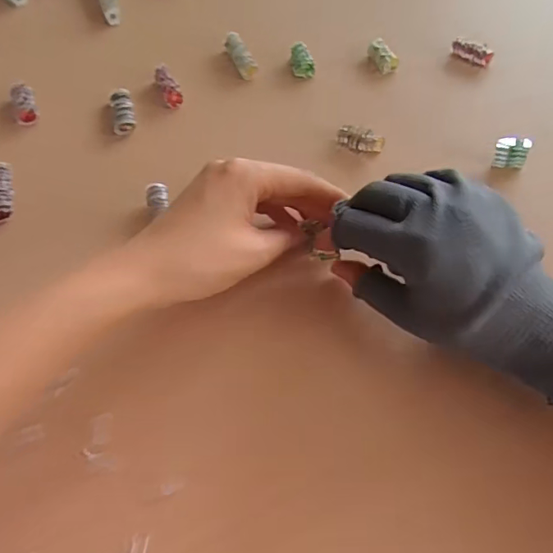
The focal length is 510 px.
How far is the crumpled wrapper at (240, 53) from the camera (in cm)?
43.4
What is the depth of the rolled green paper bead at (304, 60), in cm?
42.7
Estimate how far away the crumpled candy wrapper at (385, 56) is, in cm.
43.3
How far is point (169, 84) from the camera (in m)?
0.410
